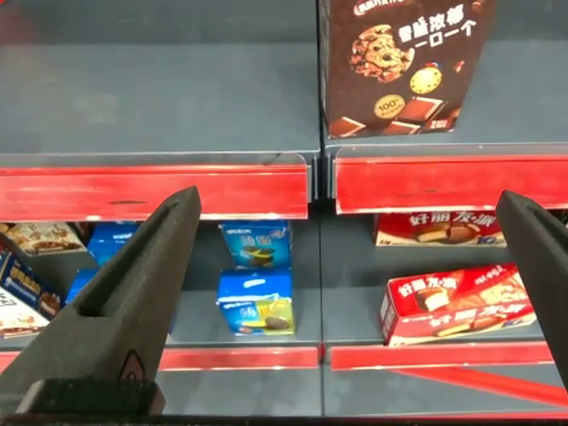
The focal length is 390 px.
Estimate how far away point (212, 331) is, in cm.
58.8
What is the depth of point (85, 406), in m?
0.061
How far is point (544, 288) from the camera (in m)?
0.098
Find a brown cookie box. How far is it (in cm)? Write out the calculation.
Location: (402, 59)
Edge pixels: (322, 69), (473, 69)
Size in the image = 473 - 322 = 151 px
Actual size ~ 9.3 cm
Distance from the camera = focal length * actual size / size in the image = 390 * 9.3 / 151 = 24.0 cm
